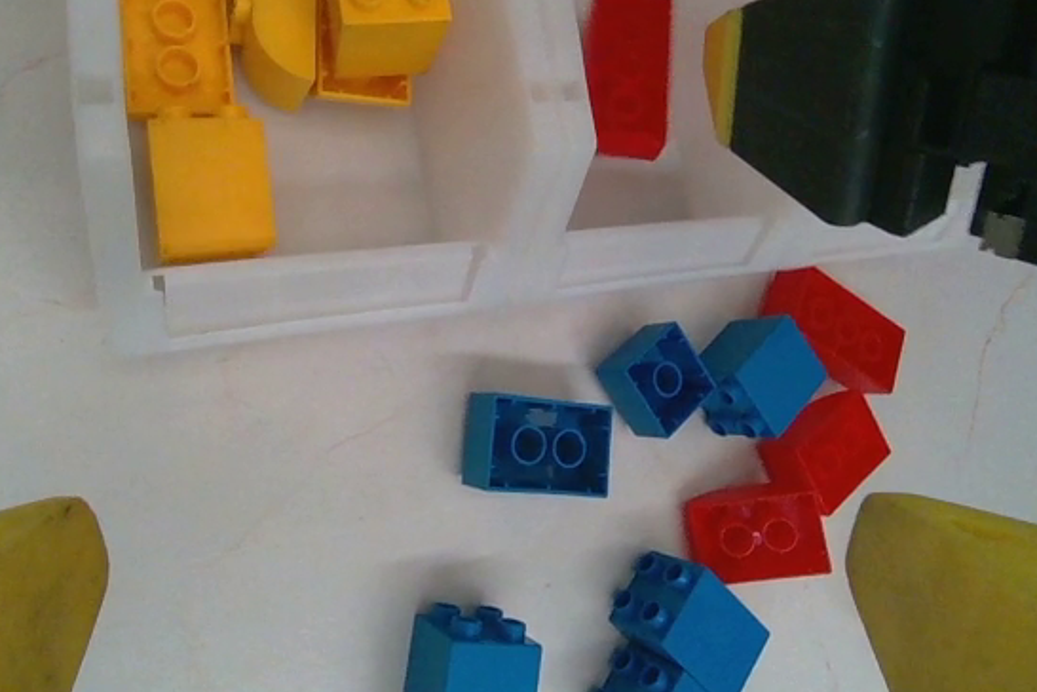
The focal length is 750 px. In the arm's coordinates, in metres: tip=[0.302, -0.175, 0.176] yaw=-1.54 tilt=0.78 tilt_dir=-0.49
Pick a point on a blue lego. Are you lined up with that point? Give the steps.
Blue lego: pixel (762, 364)
Spot straight below the gripper: (254, 466)
Gap right in the picture: about 0.184 m
Gap up in the picture: about 0.032 m
Picture right, in the arm's axes = (cos(yaw), sin(yaw)) = (cos(-1.54), sin(-1.54)) = (0.031, -1.000)
Picture up, in the arm's axes = (-sin(yaw), cos(yaw)) = (1.000, 0.031)
Move = gap right * picture right + gap up * picture up = 0.184 * (0.031, -1.000) + 0.032 * (1.000, 0.031) = (0.038, -0.183) m
Target = tip + move = (0.302, -0.175) + (0.038, -0.183) = (0.340, -0.358) m
Distance to move = sqrt(0.038^2 + (-0.183)^2) = 0.187 m
Lined up (within 0.02 m)? 0.187 >= 0.02, so no
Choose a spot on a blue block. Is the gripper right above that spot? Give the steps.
Blue block: pixel (527, 443)
Spot straight below the gripper: (254, 466)
Gap right in the picture: about 0.088 m
Gap up in the picture: about 0.005 m
Picture right, in the arm's axes = (cos(yaw), sin(yaw)) = (cos(-1.54), sin(-1.54)) = (0.031, -1.000)
Picture up, in the arm's axes = (-sin(yaw), cos(yaw)) = (1.000, 0.031)
Move = gap right * picture right + gap up * picture up = 0.088 * (0.031, -1.000) + 0.005 * (1.000, 0.031) = (0.008, -0.088) m
Target = tip + move = (0.302, -0.175) + (0.008, -0.088) = (0.310, -0.263) m
Distance to move = sqrt(0.008^2 + (-0.088)^2) = 0.088 m
Lined up (within 0.02 m)? 0.088 >= 0.02, so no
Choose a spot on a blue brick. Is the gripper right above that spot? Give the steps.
Blue brick: pixel (658, 381)
Spot straight below the gripper: (254, 466)
Gap right in the picture: about 0.148 m
Gap up in the picture: about 0.026 m
Picture right, in the arm's axes = (cos(yaw), sin(yaw)) = (cos(-1.54), sin(-1.54)) = (0.031, -1.000)
Picture up, in the arm's axes = (-sin(yaw), cos(yaw)) = (1.000, 0.031)
Move = gap right * picture right + gap up * picture up = 0.148 * (0.031, -1.000) + 0.026 * (1.000, 0.031) = (0.031, -0.147) m
Target = tip + move = (0.302, -0.175) + (0.031, -0.147) = (0.333, -0.322) m
Distance to move = sqrt(0.031^2 + (-0.147)^2) = 0.150 m
Lined up (within 0.02 m)? 0.150 >= 0.02, so no
